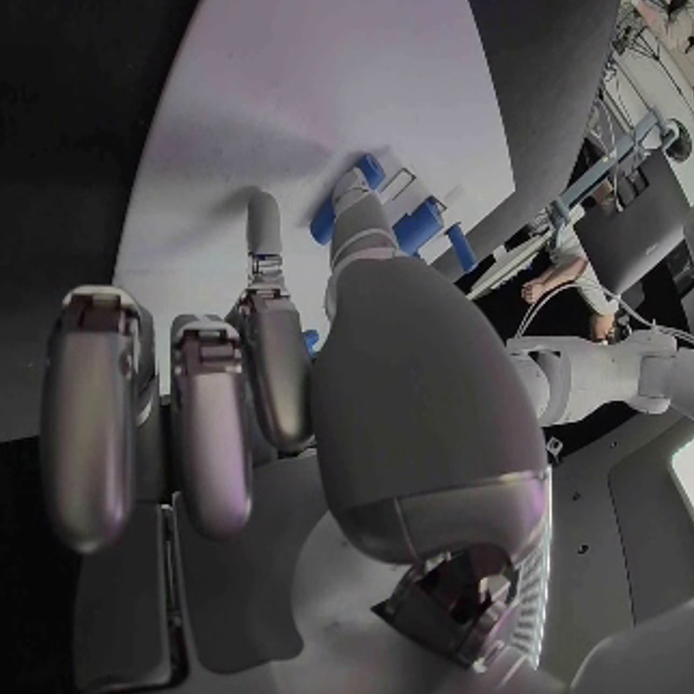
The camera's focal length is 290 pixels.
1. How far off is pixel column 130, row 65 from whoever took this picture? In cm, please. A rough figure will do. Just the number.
5
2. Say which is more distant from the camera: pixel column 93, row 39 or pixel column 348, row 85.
pixel column 348, row 85
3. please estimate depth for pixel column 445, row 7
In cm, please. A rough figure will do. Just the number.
7
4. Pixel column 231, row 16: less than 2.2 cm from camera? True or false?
false
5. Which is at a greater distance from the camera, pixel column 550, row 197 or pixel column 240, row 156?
pixel column 550, row 197
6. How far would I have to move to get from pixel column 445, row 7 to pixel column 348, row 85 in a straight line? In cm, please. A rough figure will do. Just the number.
5
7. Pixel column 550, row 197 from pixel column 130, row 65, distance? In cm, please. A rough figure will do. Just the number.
68
